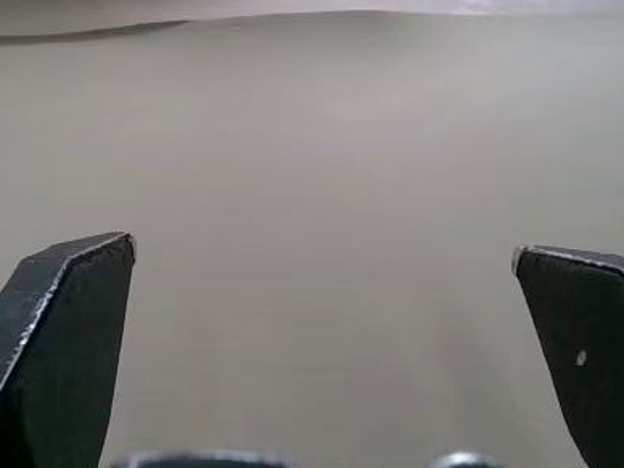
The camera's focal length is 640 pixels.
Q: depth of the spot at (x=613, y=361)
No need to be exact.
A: 8 centimetres.
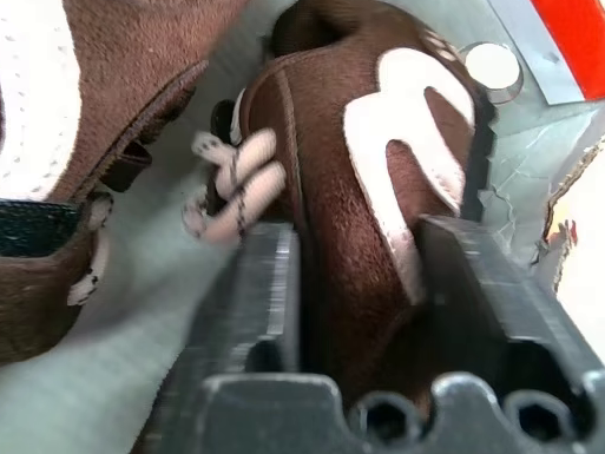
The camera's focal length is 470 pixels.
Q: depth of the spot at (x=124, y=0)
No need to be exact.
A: 8 centimetres.
